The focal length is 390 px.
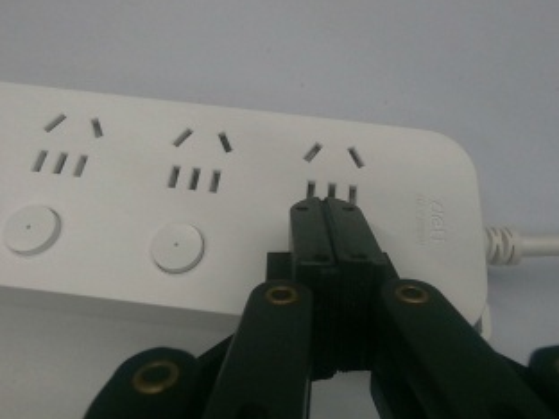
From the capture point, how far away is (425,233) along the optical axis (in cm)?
11.2

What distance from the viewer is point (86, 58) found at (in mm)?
177

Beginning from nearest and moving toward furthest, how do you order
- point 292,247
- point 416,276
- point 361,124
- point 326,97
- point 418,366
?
point 418,366 → point 292,247 → point 416,276 → point 361,124 → point 326,97

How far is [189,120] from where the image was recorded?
12.6cm

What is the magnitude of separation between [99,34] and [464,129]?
0.173 m

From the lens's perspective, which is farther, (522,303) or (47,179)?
(522,303)

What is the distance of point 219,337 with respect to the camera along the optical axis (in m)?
0.115

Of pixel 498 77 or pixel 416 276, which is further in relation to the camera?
pixel 498 77

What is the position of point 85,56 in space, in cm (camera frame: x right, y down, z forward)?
(-9.0, -7.1, 17.8)

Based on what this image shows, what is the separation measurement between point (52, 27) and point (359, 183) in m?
0.169

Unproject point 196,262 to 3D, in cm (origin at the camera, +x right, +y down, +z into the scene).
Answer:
(-2.3, 1.4, 10.6)

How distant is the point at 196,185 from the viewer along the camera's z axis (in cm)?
11.9

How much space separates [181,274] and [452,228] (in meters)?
0.078

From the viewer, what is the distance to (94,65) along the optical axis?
0.175 m

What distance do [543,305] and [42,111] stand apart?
18.3cm

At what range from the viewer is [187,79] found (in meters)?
0.174

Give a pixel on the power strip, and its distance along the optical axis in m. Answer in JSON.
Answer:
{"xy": [122, 197], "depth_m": 0.114}

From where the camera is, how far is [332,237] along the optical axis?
81 millimetres
